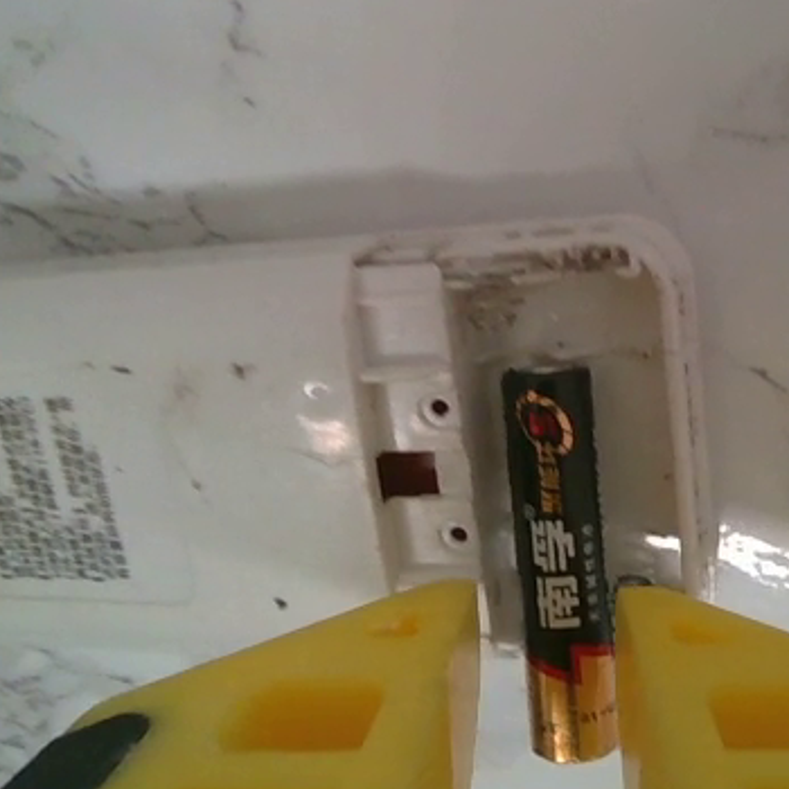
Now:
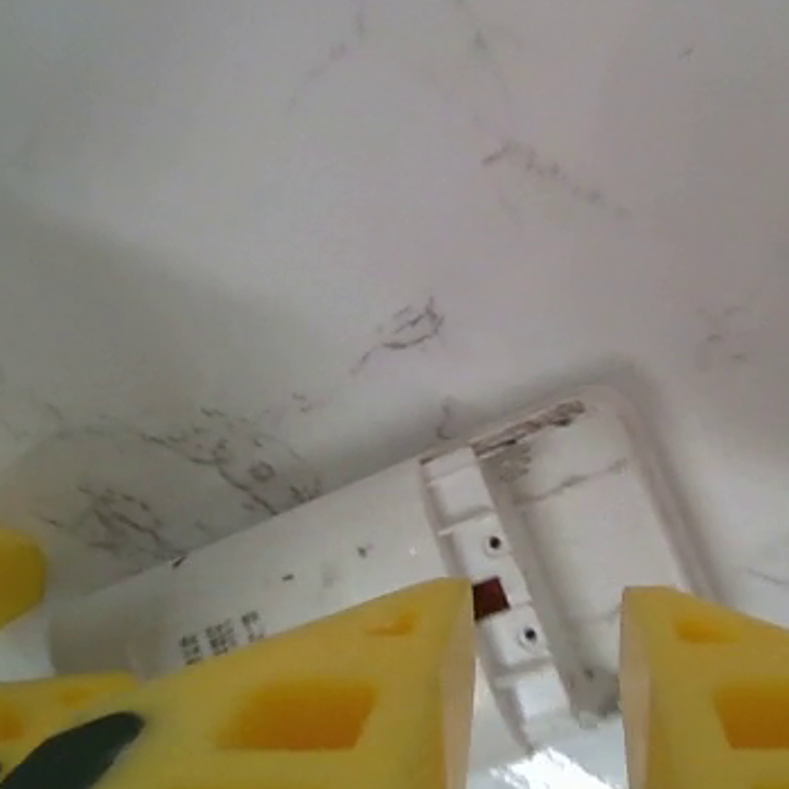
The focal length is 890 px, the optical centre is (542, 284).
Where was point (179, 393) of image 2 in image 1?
out of view
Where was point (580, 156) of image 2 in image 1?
out of view
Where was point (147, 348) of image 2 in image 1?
out of view
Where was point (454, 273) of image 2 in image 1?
out of view
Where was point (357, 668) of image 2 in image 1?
on the gripper
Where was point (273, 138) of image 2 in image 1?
out of view
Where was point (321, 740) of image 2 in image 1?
on the gripper
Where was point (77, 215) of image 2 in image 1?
out of view
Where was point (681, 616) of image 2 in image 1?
on the gripper
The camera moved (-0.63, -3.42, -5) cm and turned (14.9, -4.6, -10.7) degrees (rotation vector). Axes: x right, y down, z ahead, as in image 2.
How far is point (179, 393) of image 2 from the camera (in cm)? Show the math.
Match in image 1: out of view, so can't triangulate
Depth: about 18.7 cm
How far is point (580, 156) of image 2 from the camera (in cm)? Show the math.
Match in image 1: out of view, so can't triangulate
Depth: about 16.3 cm
